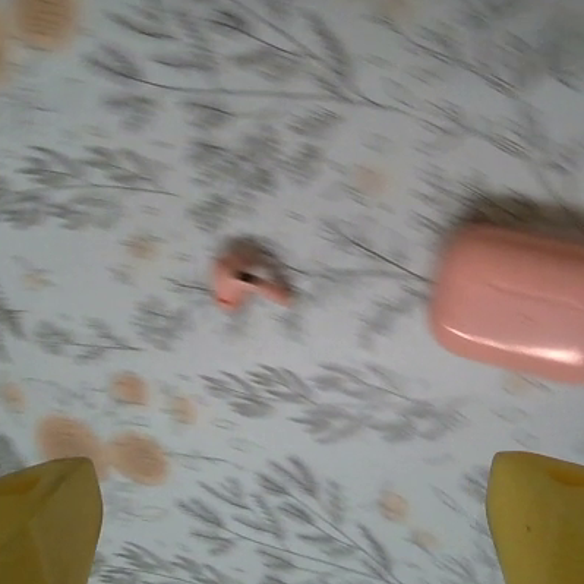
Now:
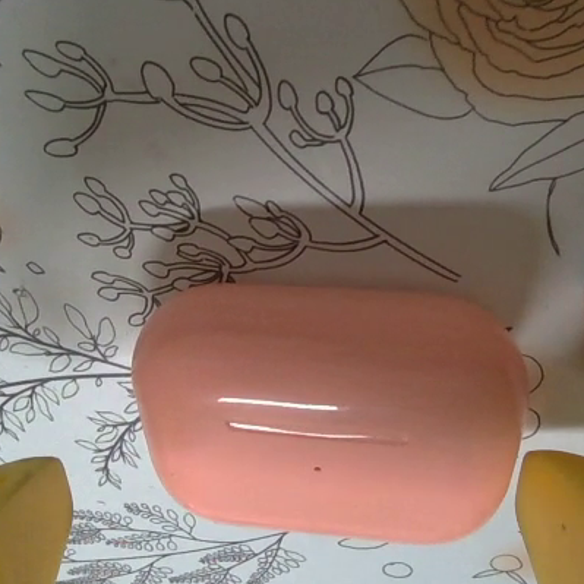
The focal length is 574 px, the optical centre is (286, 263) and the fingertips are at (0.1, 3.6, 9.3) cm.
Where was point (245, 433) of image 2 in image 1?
[495, 291]
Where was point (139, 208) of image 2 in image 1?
[455, 185]
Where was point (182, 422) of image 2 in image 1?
[462, 283]
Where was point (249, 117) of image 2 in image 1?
[525, 151]
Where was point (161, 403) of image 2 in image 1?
[454, 273]
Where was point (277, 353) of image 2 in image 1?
[524, 254]
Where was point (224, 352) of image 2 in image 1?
[498, 250]
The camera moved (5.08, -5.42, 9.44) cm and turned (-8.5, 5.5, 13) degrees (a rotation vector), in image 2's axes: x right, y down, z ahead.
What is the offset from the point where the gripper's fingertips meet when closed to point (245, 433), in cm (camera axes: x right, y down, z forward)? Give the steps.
In image 1: (495, 291)
Lens distortion: small
Without the rotation = (495, 291) rotated by (8.5, -5.5, -13) degrees = (428, 166)
Parallax in y = 166 - 433 = -267 px
Pixels from centre = 166 - 263 = -97 px
Depth = (focal length × move down - pixels from centre × move ahead) / parallax = (574 × (-5.42) - (-97) × 9.44) / (-267) = (-3111.08 - (-915.68)) / (-267) = -2195.4 / (-267) = 8.2 cm
Right of the camera = (x - centre x) × depth / focal length = (245 - 286) × 8.2 / 574 = -0.6 cm
Down from the camera = (y - centre y) × depth / focal length = (433 - 263) × 8.2 / 574 = 2.4 cm
From the fingertips = (right, down, depth) - fingertips = (-0.6, 2.4, 8.2) - (0.1, 3.6, 9.3) = (-0.7, -1.2, -1.1) cm
Between the fingers? maybe
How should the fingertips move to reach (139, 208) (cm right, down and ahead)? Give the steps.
In image 1: (455, 185)
Lens distortion: small
Without the rotation = (455, 185) rotated by (8.5, -5.5, -13) degrees = (370, 68)
Parallax in x = 370 - 139 = 231 px
Pixels from centre = 370 - 286 = 84 px
Depth = (focal length × move right - pixels from centre × move ahead) / parallax = (574 × 5.08 - 84 × 9.44) / 231 = (2915.92 - 792.96) / 231 = 2122.96 / 231 = 9.2 cm
Right of the camera = (x - centre x) × depth / focal length = (139 - 286) × 9.2 / 574 = -2.4 cm
Down from the camera = (y - centre y) × depth / focal length = (208 - 263) × 9.2 / 574 = -0.9 cm
From the fingertips = (right, down, depth) - fingertips = (-2.4, -0.9, 9.2) - (0.1, 3.6, 9.3) = (-2.5, -4.5, -0.1) cm
Between the fingers? no
